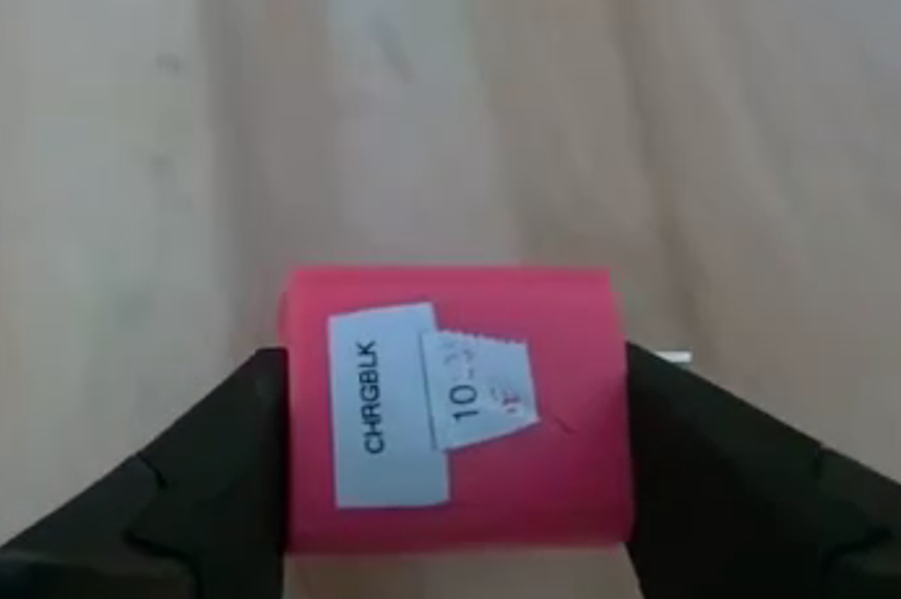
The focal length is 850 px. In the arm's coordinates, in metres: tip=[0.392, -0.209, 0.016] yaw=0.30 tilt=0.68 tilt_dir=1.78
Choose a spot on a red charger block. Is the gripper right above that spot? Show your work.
Red charger block: at (449, 407)
Where the gripper would land: (444, 374)
Offset right in the image ≈ -0.003 m
Offset up in the image ≈ -0.006 m
Image right, in the arm's axes = (cos(yaw), sin(yaw)) = (cos(0.30), sin(0.30)) = (0.955, 0.296)
Image up, in the arm's axes = (-sin(yaw), cos(yaw)) = (-0.296, 0.955)
Move = offset right × image right + offset up × image up = -0.003 × (0.955, 0.296) + (-0.006) × (-0.296, 0.955) = (-0.001, -0.007) m
New position = tip + move = (0.392, -0.209) + (-0.001, -0.007) = (0.391, -0.216) m
Length of the move = √((-0.001)² + (-0.007)²) = 0.007 m
Lined up (within 0.02 m)? 0.007 < 0.02, so yes
